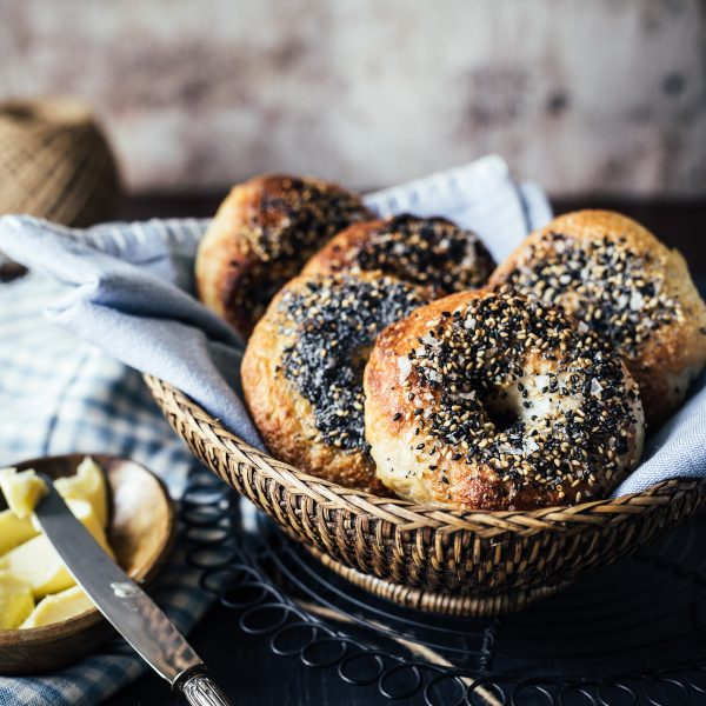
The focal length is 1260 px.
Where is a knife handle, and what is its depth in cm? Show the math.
Position in the image: (202, 692)
Opposite edges: (180, 684), (230, 703)
Span in pixels = sqrt((230 - 180)^2 + (703 - 684)^2) = 53 px
Physical span ≈ 1.8 cm
Distance from the camera = focal length * physical span / span in pixels = 1260 * 1.8 / 53 = 42.8 cm
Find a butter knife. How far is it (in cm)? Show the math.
Position in the image: (126, 604)
Opposite edges: (41, 474), (213, 705)
Span in pixels = sqrt((213 - 41)^2 + (705 - 474)^2) = 288 px
Physical span ≈ 10.1 cm
Distance from the camera = focal length * physical span / span in pixels = 1260 * 10.1 / 288 = 44.2 cm
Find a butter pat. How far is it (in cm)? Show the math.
Position in the image: (59, 607)
Opposite edges: (20, 625), (87, 597)
Span in pixels = sqrt((87 - 20)^2 + (625 - 597)^2) = 73 px
Physical span ≈ 2.6 cm
Distance from the camera = focal length * physical span / span in pixels = 1260 * 2.6 / 73 = 44.9 cm
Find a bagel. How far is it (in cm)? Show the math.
Position in the image: (499, 406)
Opposite edges: (365, 387), (643, 425)
Span in pixels = sqrt((643 - 365)^2 + (425 - 387)^2) = 281 px
Physical span ≈ 10.1 cm
Distance from the camera = focal length * physical span / span in pixels = 1260 * 10.1 / 281 = 45.3 cm
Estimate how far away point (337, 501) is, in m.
0.42
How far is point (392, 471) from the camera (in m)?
0.45
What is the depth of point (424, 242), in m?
0.56
